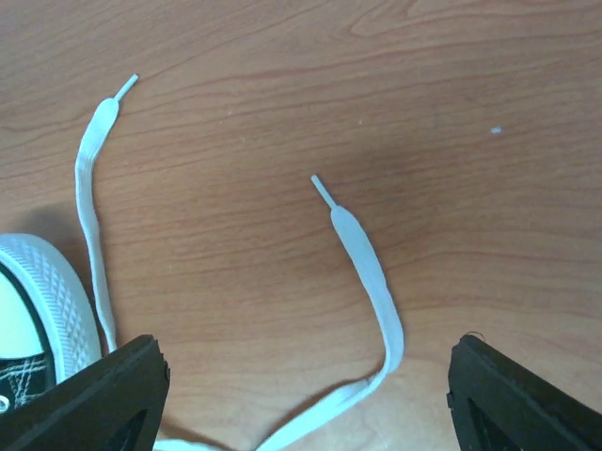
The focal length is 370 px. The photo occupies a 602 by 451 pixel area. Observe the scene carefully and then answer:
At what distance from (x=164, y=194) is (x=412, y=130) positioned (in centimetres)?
12.9

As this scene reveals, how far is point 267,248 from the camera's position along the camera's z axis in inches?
7.00

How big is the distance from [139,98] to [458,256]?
0.185 metres

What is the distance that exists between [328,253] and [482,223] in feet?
0.219

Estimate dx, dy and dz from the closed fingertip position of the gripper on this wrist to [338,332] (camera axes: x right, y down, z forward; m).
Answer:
(0.015, 0.014, 0.070)

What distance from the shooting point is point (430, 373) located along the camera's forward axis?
0.154 m

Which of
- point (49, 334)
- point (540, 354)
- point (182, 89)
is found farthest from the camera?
point (182, 89)

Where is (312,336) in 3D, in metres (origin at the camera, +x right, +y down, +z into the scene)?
(0.005, 0.051, 0.169)

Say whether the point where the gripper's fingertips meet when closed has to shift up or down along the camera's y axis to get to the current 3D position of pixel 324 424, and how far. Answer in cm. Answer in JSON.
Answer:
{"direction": "down", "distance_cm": 5.5}

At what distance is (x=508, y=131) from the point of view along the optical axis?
0.504 feet

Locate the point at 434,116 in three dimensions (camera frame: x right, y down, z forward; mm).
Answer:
(59, -48, 162)

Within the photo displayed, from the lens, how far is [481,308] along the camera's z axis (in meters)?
0.151

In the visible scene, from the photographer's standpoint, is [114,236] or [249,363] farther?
[114,236]

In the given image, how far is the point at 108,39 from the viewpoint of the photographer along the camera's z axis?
0.704 ft

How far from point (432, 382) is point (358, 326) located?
3.8cm

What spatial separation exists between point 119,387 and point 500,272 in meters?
0.142

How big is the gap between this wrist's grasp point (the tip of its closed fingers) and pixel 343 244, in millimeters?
79

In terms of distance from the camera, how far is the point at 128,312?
0.196 meters

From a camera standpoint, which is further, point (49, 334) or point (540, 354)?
point (49, 334)

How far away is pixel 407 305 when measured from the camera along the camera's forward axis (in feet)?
0.521

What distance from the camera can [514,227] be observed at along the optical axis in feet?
0.493

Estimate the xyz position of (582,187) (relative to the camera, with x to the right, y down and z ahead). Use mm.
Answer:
(112, -15, 145)

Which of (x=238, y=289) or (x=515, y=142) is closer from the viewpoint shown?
(x=515, y=142)

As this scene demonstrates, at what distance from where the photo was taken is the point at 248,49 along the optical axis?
189 millimetres

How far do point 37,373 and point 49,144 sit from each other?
0.131 metres

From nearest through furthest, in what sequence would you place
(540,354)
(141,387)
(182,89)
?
(141,387), (540,354), (182,89)

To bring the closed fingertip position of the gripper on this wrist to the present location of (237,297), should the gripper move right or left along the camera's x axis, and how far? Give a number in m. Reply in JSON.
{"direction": "left", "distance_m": 0.032}
